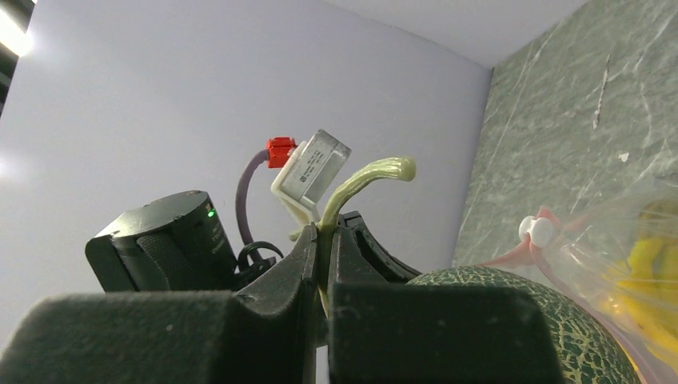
<question>How much is the distance from the surface at (109,186) to the surface at (501,91), in centimeters?</question>
<answer>75.5 centimetres</answer>
<question>Depth of the surface at (109,186) from the viewer, in centimeters?</question>
<answer>60.4 centimetres</answer>
<question>I need to know which of the surface at (233,359) and the surface at (574,188) is farther from the camera.</question>
<answer>the surface at (574,188)</answer>
<question>Quick check: how far is the surface at (596,238) from the surface at (297,38), in centimeters?</question>
<answer>60.4 centimetres</answer>
<question>Along the viewing direction, how far away is the surface at (596,238), in centimeters?</question>
<answer>38.9 centimetres</answer>
